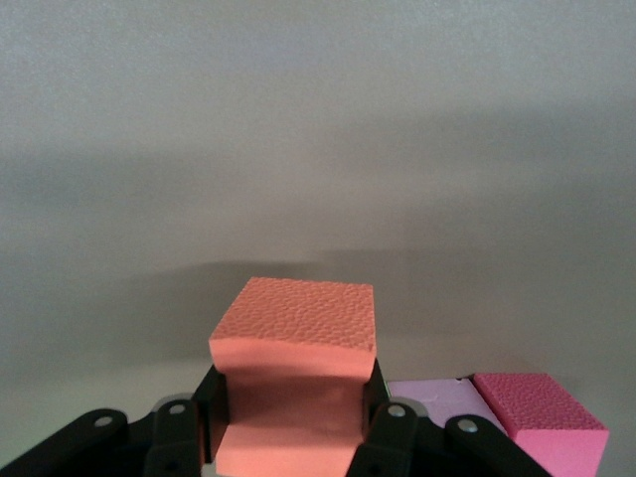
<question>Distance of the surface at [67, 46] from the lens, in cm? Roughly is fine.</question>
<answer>19 centimeters.</answer>
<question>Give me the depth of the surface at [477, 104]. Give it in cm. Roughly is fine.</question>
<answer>21 centimeters.</answer>
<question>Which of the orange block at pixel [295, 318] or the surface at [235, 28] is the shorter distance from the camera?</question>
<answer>The orange block at pixel [295, 318].</answer>
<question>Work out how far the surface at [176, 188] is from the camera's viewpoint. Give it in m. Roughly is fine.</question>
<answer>0.22 meters.</answer>
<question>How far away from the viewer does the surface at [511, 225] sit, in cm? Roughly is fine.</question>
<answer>24 centimeters.</answer>
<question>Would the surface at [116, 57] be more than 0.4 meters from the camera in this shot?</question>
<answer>No.</answer>
